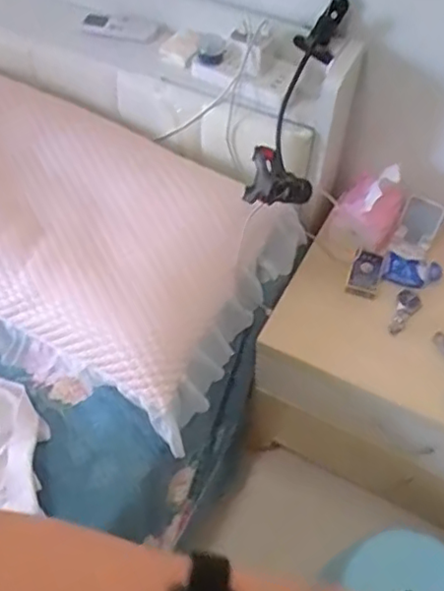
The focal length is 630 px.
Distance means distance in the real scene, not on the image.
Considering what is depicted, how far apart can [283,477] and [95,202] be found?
2.404ft

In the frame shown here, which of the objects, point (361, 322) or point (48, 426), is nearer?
point (48, 426)

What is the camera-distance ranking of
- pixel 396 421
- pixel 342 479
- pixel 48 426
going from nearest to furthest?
pixel 48 426, pixel 396 421, pixel 342 479

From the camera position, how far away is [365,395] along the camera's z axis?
1112mm

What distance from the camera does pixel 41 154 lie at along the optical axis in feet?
4.154

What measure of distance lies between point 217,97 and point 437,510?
0.883m

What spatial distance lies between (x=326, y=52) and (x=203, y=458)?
73.8cm

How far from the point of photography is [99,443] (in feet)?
3.096

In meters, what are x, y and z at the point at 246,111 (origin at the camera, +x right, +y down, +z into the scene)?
(0.041, -0.310, 1.057)

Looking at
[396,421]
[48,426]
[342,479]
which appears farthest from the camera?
[342,479]

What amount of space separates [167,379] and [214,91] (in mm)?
497

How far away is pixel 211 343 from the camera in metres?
1.021

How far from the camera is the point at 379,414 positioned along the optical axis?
3.641ft

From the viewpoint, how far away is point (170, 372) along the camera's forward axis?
96.5 centimetres

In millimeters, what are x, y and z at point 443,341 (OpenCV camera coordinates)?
(372, 77, 1067)

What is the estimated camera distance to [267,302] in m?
1.119

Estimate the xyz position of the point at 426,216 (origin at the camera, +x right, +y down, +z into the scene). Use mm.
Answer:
(370, -142, 1139)

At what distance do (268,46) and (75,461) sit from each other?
0.711 m

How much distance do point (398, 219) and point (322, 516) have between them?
0.677m

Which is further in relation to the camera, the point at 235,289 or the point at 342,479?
the point at 342,479

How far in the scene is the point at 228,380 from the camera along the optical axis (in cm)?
114.1

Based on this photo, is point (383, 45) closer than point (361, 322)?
Yes

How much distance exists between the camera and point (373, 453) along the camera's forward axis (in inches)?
48.81
